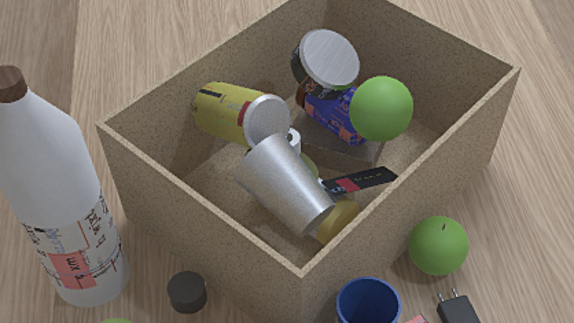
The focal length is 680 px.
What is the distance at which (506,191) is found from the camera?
91.0 centimetres

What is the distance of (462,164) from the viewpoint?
842 millimetres

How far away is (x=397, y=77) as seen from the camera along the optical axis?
0.97 m

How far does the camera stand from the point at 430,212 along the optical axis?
846 mm

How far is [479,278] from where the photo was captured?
819 millimetres

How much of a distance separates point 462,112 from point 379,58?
143mm

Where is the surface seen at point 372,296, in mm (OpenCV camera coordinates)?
(93, 146, 725)

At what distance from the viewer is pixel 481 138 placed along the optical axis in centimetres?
84.7

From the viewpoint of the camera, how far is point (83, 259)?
2.405 feet

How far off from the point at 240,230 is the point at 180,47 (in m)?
0.53

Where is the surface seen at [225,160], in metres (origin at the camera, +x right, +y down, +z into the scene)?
(-0.083, -0.001, 0.950)

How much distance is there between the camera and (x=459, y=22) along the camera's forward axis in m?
1.16

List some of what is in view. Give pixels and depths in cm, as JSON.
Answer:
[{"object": "card", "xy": [360, 180], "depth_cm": 82.5}, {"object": "can", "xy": [324, 65], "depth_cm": 84.4}]
